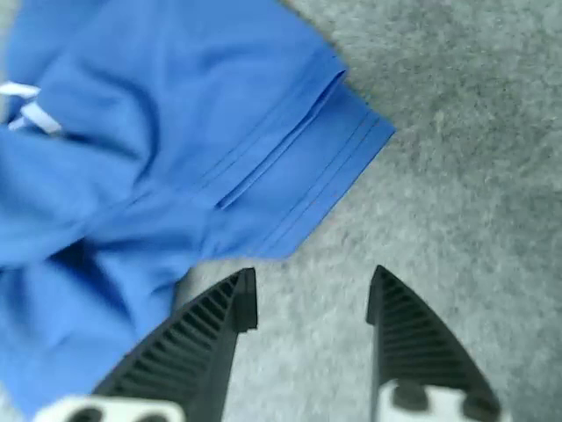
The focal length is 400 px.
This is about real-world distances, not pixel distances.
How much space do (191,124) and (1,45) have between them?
139 millimetres

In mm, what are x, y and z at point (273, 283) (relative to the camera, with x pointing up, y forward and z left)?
(-42, 233, 4)

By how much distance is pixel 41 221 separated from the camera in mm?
209

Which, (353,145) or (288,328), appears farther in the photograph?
(288,328)

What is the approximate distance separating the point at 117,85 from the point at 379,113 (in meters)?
0.140

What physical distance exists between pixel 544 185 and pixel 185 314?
19.3 cm

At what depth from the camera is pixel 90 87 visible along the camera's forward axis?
0.683 feet

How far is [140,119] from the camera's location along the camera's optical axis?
8.39 inches

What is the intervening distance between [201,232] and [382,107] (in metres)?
0.121

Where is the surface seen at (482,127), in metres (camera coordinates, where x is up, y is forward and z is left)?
(0.044, 0.206, -0.105)

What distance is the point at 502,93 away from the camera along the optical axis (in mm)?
203

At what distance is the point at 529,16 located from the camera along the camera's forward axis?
19.8cm

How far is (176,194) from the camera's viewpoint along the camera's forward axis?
8.73 inches

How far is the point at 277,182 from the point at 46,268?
0.445 feet

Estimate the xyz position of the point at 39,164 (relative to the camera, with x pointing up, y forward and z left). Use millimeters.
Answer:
(25, 211, 128)

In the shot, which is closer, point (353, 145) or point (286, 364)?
point (353, 145)

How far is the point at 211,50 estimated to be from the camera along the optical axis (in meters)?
0.209

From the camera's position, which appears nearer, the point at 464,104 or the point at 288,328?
the point at 464,104

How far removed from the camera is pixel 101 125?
214 millimetres

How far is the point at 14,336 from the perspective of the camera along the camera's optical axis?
21.7 centimetres

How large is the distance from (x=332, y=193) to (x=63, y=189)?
144 mm
